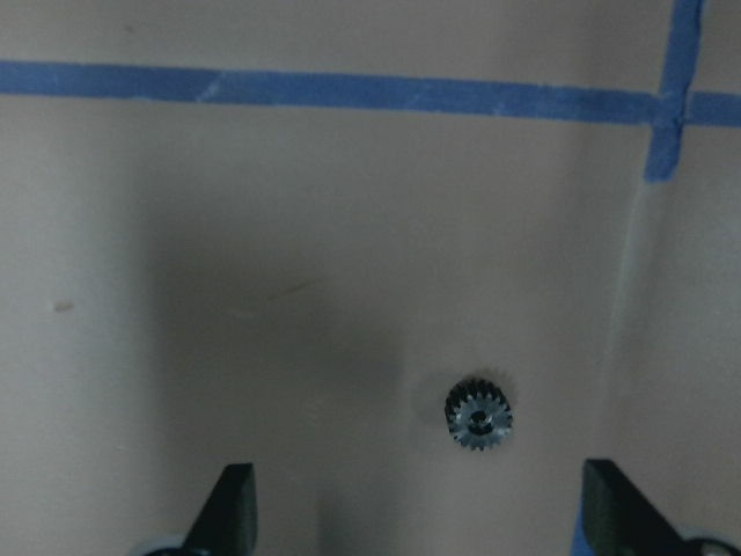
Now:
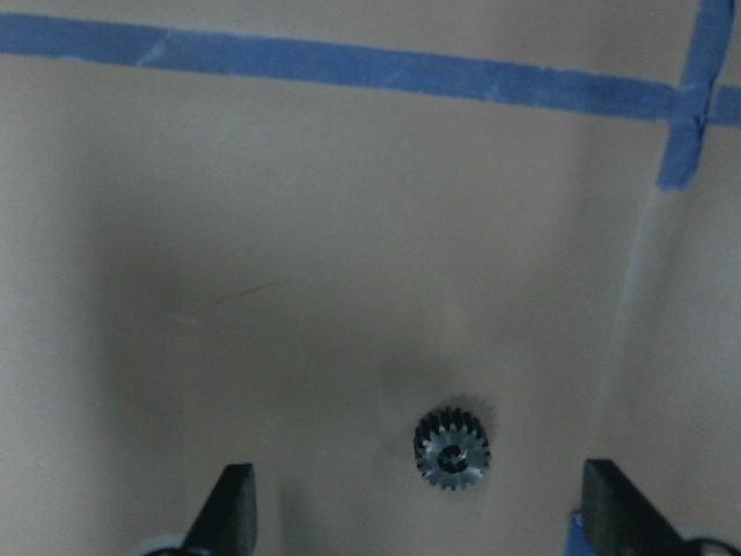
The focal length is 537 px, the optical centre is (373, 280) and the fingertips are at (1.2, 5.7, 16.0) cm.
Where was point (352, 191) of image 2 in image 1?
[383, 198]
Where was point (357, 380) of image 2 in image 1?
[392, 359]
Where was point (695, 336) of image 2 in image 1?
[685, 307]
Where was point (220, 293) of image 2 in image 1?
[272, 291]
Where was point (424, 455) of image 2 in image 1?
[455, 421]
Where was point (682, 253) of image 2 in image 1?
[669, 235]
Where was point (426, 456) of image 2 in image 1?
[457, 421]
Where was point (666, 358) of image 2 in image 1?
[661, 327]
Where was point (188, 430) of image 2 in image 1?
[243, 413]
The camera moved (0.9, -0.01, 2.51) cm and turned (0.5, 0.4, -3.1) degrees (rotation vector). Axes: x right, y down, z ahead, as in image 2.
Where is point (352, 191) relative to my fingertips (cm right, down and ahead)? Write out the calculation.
Match in image 1: (383, 198)
Lens distortion: small
Without the rotation = (383, 198) rotated by (-0.5, -0.4, 3.1) degrees = (384, 203)
Disparity in x = 384 - 352 = 32 px
Pixels from centre = 384 - 373 = 11 px
Depth = (focal length · move right - pixels from centre · move ahead) / disparity = (537 · 0.9 - 11 · 2.51) / 32 = (483.3 - 27.61) / 32 = 455.69 / 32 = 14.2 cm
Right of the camera = (x - centre x) · depth / focal length = (352 - 373) · 14.2 / 537 = -0.6 cm
Down from the camera = (y - centre y) · depth / focal length = (191 - 280) · 14.2 / 537 = -2.4 cm
Offset = (right, down, depth) - fingertips = (-0.6, -2.4, 14.2) - (1.2, 5.7, 16.0) = (-1.8, -8.1, -1.8) cm
Would closing now pinch that exact spot? no
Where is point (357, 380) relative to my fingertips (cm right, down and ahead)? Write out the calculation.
Match in image 1: (392, 359)
Lens distortion: small
Without the rotation = (392, 359) rotated by (-0.5, -0.4, 3.1) degrees = (384, 365)
Disparity in x = 384 - 357 = 27 px
Pixels from centre = 384 - 373 = 11 px
Depth = (focal length · move right - pixels from centre · move ahead) / disparity = (537 · 0.9 - 11 · 2.51) / 27 = (483.3 - 27.61) / 27 = 455.69 / 27 = 16.9 cm
Right of the camera = (x - centre x) · depth / focal length = (357 - 373) · 16.9 / 537 = -0.5 cm
Down from the camera = (y - centre y) · depth / focal length = (380 - 280) · 16.9 / 537 = 3.1 cm
Offset = (right, down, depth) - fingertips = (-0.5, 3.1, 16.9) - (1.2, 5.7, 16.0) = (-1.7, -2.6, 0.9) cm
Would closing now pinch that exact spot? no
